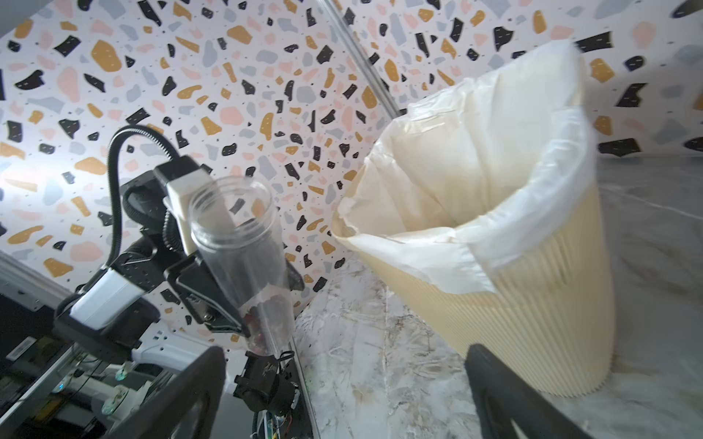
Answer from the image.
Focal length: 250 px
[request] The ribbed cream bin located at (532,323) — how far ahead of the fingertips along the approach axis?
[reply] 92 millimetres
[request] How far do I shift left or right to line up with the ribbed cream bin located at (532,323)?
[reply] 161 millimetres to the right
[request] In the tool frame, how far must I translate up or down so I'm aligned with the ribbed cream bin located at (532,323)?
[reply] 85 millimetres down
